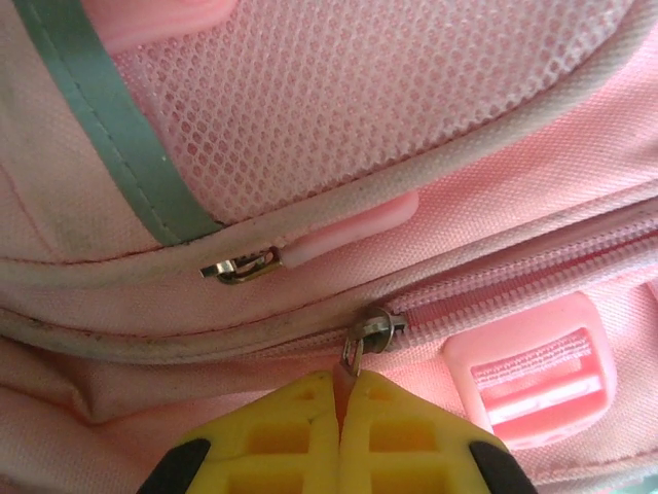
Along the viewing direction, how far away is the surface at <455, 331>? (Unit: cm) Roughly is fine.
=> ~9cm
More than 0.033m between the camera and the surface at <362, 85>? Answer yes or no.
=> Yes
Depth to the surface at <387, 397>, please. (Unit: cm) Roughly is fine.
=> ~8cm
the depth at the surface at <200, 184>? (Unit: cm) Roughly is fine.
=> ~8cm
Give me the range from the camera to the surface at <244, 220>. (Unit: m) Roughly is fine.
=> ~0.08m
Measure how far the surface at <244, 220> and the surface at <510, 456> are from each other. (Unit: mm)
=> ~60mm
